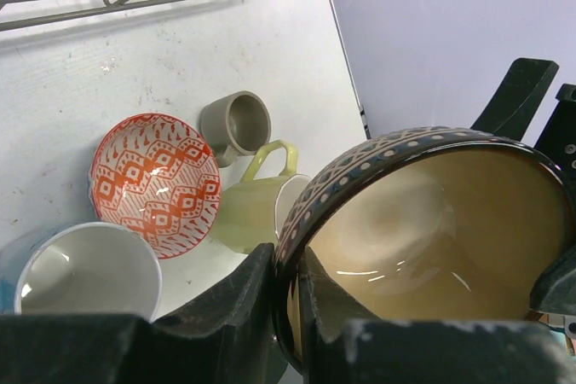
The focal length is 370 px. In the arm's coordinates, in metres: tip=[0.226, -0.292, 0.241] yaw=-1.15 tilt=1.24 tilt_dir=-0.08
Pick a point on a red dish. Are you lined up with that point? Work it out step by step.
Red dish: at (157, 183)
Where the gripper would land if it went straight down: (91, 246)
Offset right in the picture ≈ 0.081 m
Offset up in the picture ≈ 0.058 m
Picture right, in the arm's axes = (cos(yaw), sin(yaw)) = (cos(-1.15), sin(-1.15)) = (0.408, -0.913)
Picture up, in the arm's axes = (-sin(yaw), cos(yaw)) = (0.913, 0.408)
Move = offset right * picture right + offset up * picture up = 0.081 * (0.408, -0.913) + 0.058 * (0.913, 0.408) = (0.086, -0.050) m
New position = tip + move = (0.226, -0.292) + (0.086, -0.050) = (0.312, -0.342) m
Distance to move = sqrt(0.086^2 + (-0.050)^2) = 0.099 m
Lined up (within 0.02 m)? 0.099 >= 0.02, so no
